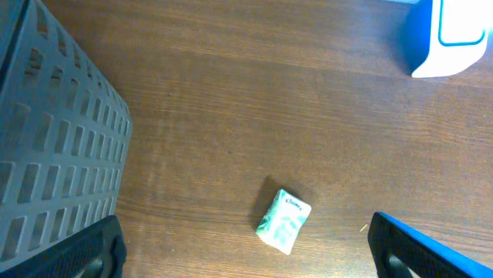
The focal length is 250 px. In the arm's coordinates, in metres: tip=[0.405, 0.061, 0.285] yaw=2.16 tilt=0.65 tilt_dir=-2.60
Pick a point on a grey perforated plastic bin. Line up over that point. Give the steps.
Grey perforated plastic bin: at (65, 123)
Where the gripper would land: (238, 198)
Gap right in the picture ~ -0.152 m
Gap up in the picture ~ 0.068 m
Picture right, in the arm's axes = (cos(yaw), sin(yaw)) = (cos(2.16), sin(2.16)) = (-0.556, 0.831)
Picture up, in the arm's axes = (-sin(yaw), cos(yaw)) = (-0.831, -0.556)
Move = gap right * picture right + gap up * picture up = -0.152 * (-0.556, 0.831) + 0.068 * (-0.831, -0.556) = (0.028, -0.164) m
New position = tip + move = (0.405, 0.061) + (0.028, -0.164) = (0.433, -0.103) m
Length of the move = sqrt(0.028**2 + (-0.164)**2) = 0.166 m
Lined up already (within 0.02 m)? 0.166 >= 0.02, so no
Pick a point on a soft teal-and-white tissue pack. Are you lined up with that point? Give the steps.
Soft teal-and-white tissue pack: at (286, 215)
Where the gripper would land: (238, 198)
Gap right in the picture ~ 0.069 m
Gap up in the picture ~ -0.022 m
Picture right, in the arm's axes = (cos(yaw), sin(yaw)) = (cos(2.16), sin(2.16)) = (-0.556, 0.831)
Picture up, in the arm's axes = (-sin(yaw), cos(yaw)) = (-0.831, -0.556)
Move = gap right * picture right + gap up * picture up = 0.069 * (-0.556, 0.831) + (-0.022) * (-0.831, -0.556) = (-0.020, 0.070) m
New position = tip + move = (0.405, 0.061) + (-0.020, 0.070) = (0.385, 0.131) m
Length of the move = sqrt((-0.020)**2 + 0.070**2) = 0.073 m
Lined up (within 0.02 m)? 0.073 >= 0.02, so no
